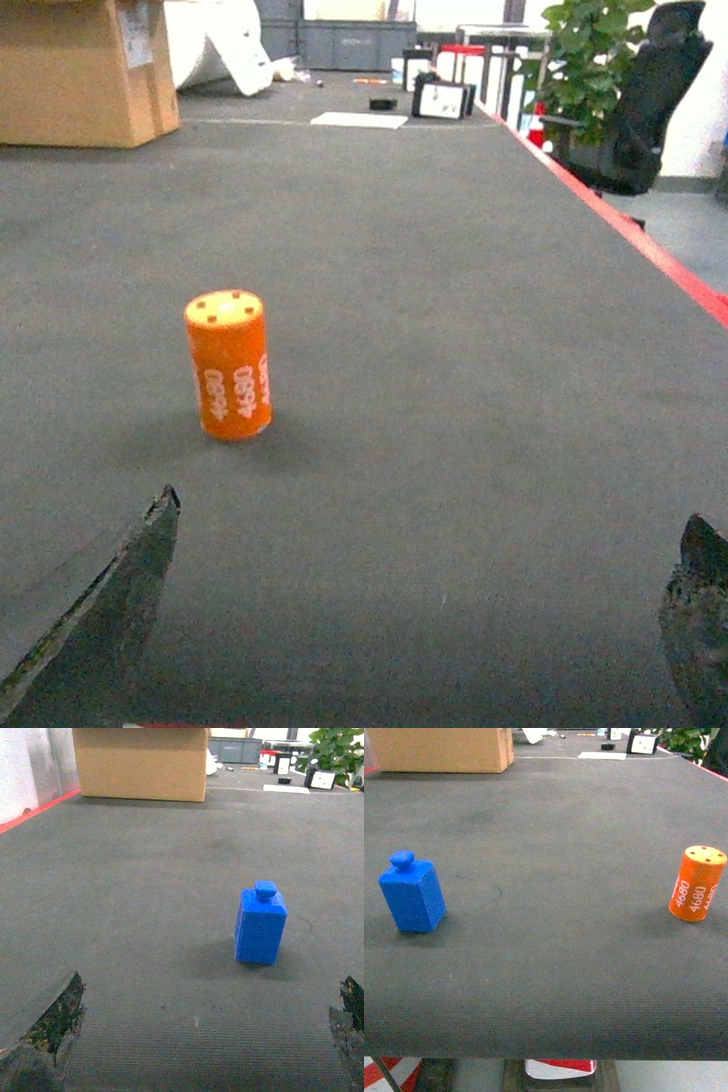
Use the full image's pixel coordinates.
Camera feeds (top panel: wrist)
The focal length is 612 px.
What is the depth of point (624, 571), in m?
0.30
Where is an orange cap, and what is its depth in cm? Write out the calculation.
Pixel: (229, 366)
Edge pixels: (222, 289), (236, 441)
Size in the image = sqrt((236 - 222)**2 + (441 - 289)**2) = 153 px
Physical size ~ 9.2 cm
Depth = focal length * physical size / size in the image = 612 * 9.2 / 153 = 36.8 cm
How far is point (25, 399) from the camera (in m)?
0.41
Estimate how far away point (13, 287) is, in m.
0.58
